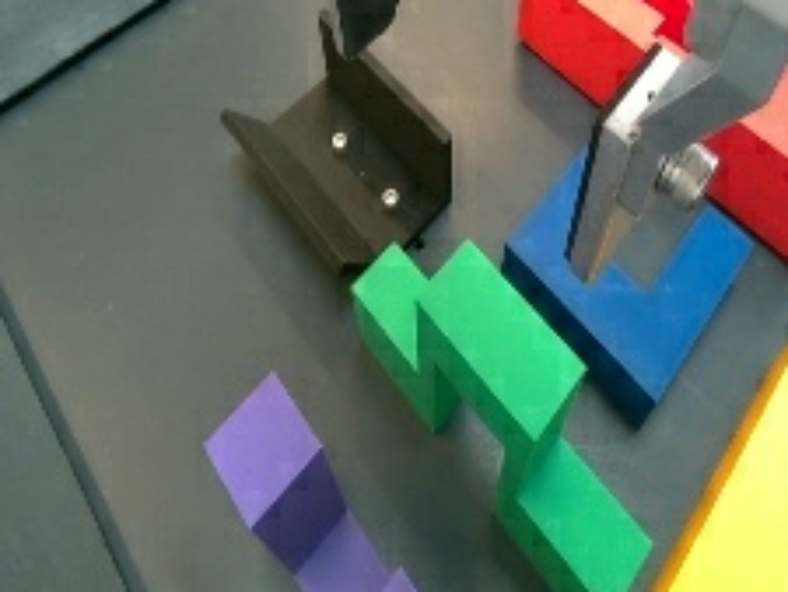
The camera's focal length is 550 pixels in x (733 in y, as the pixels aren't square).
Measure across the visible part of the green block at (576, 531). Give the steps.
Real span ≈ 4.8 cm
Opposite edges: (534, 566), (616, 500)
Span in the image = √((616 − 534)² + (566 − 500)²) = 105 px
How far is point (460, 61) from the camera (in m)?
0.411
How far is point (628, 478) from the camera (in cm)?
28.2
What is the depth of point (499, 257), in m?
0.338
